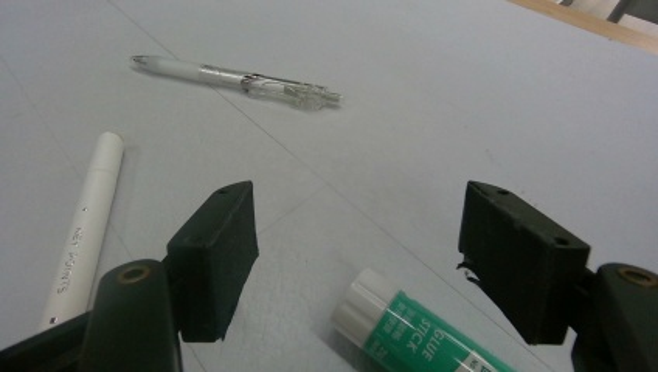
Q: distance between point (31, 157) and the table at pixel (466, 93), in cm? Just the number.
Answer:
26.4
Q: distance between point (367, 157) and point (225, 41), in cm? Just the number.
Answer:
15.8
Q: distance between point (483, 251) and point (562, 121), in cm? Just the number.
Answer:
18.4
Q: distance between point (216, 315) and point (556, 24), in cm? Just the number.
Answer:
38.1
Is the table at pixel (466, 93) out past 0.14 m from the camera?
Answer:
yes
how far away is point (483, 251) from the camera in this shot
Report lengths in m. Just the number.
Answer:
0.089
